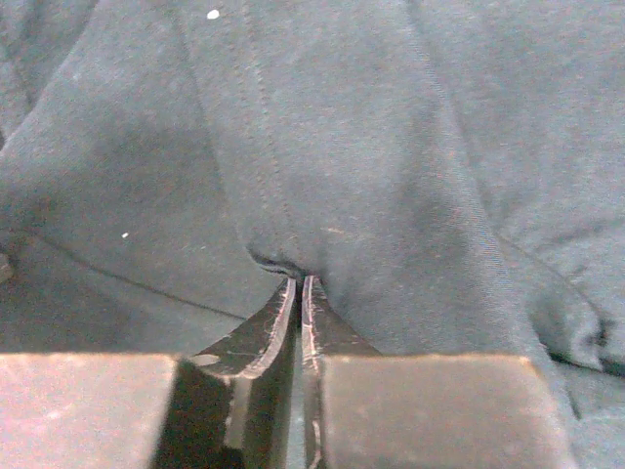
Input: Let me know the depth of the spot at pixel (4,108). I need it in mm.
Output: Approximately 139 millimeters
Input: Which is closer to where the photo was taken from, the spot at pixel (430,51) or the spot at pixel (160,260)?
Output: The spot at pixel (430,51)
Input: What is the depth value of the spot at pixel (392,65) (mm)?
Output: Approximately 128 millimeters
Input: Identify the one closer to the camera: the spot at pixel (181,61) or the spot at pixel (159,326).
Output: The spot at pixel (181,61)
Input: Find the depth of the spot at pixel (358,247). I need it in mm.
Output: Approximately 147 millimeters
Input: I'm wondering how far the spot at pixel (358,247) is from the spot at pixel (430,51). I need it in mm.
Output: Approximately 72 millimeters
